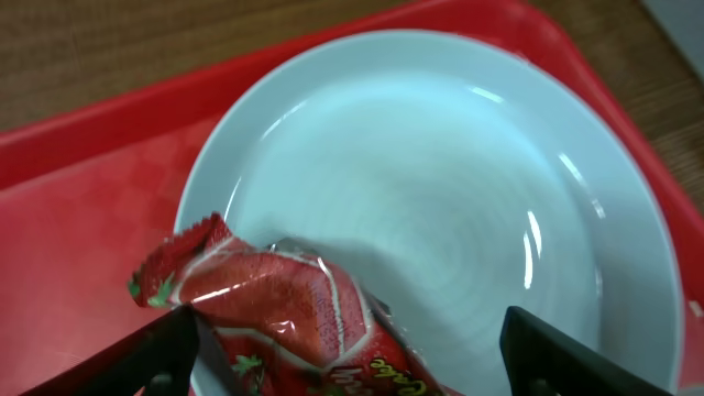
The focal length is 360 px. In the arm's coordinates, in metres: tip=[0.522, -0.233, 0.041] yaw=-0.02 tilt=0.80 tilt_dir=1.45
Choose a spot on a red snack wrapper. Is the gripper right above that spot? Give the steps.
Red snack wrapper: at (311, 341)
Going straight down, the gripper lands at: (349, 325)
Gap right in the picture ≈ -0.010 m
Gap up in the picture ≈ -0.004 m
Picture right, in the arm's axes = (cos(yaw), sin(yaw)) = (cos(-0.02), sin(-0.02)) = (1.000, -0.020)
Picture up, in the arm's axes = (-sin(yaw), cos(yaw)) = (0.020, 1.000)
Move = gap right * picture right + gap up * picture up = -0.010 * (1.000, -0.020) + (-0.004) * (0.020, 1.000) = (-0.010, -0.004) m
Target = tip + move = (0.522, -0.233) + (-0.010, -0.004) = (0.512, -0.237) m
Length of the move = sqrt((-0.010)^2 + (-0.004)^2) = 0.011 m
Lined up (within 0.02 m)? 0.011 < 0.02, so yes
